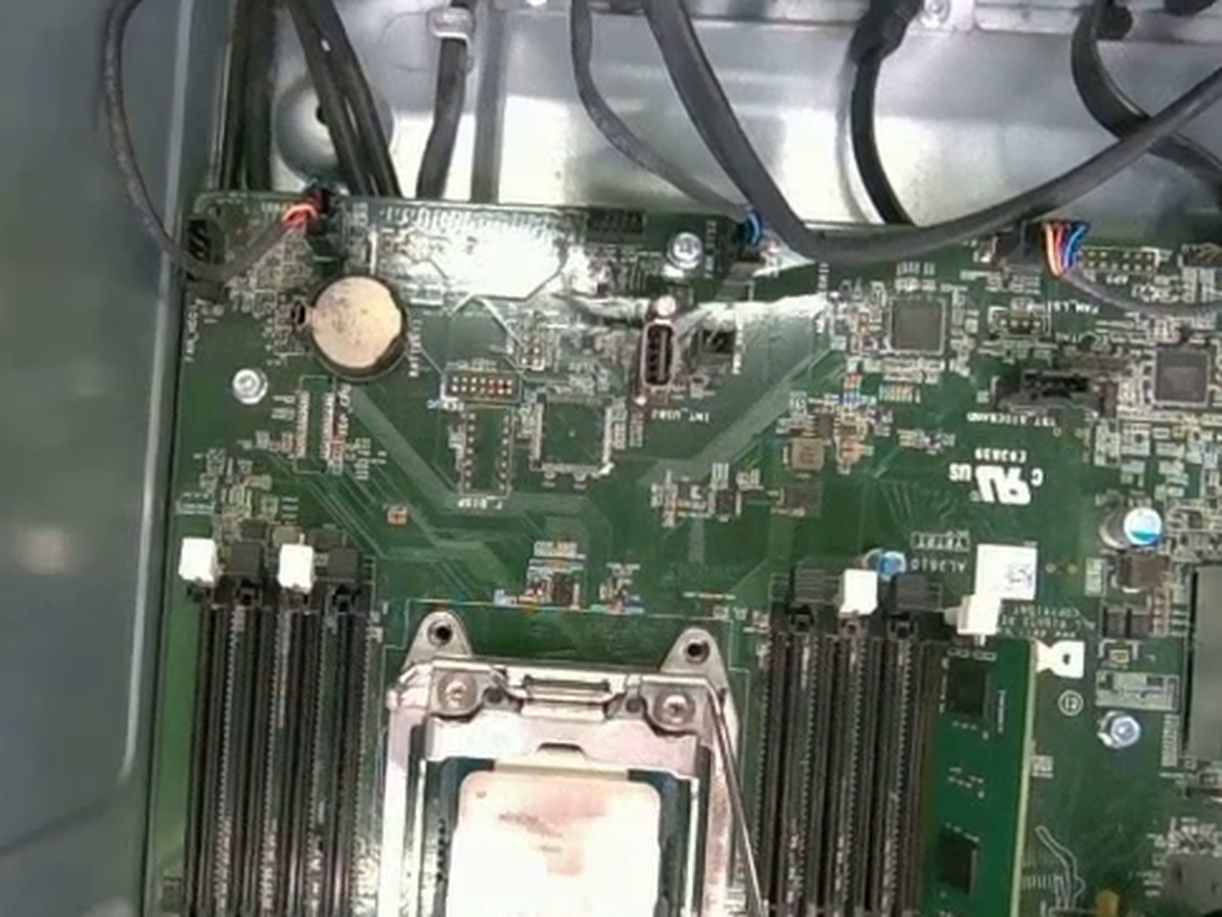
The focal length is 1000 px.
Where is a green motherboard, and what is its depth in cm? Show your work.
Location: (570, 442)
Opposite edges: (162, 655), (1190, 681)
Size in pixels = √((1190 − 162)² + (681 − 655)²) = 1028 px
True size ≈ 22.4 cm
Depth = focal length × true size ÷ size in pixels = 1000 × 22.4 ÷ 1028 = 21.8 cm
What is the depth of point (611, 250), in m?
0.221
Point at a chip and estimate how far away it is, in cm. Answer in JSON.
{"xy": [1180, 366], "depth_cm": 21.5}
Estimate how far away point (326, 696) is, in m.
0.219
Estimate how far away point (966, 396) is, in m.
0.217
